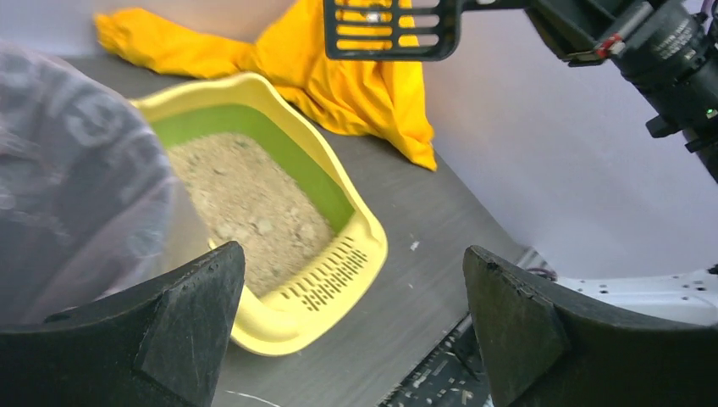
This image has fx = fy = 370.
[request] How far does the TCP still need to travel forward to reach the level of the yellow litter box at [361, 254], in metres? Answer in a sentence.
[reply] Counting only the direction the gripper points, the yellow litter box at [361, 254] is ahead of the jaw tips by 0.189 m.
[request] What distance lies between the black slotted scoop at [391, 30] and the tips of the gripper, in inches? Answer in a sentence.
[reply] Right now, the black slotted scoop at [391, 30] is 9.1 in from the gripper tips.
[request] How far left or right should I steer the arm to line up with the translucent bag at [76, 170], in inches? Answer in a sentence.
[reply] Lining my fingers up with the translucent bag at [76, 170] takes a sideways move of 7.9 in left.
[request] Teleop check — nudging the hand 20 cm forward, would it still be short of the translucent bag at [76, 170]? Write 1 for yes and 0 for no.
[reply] 0
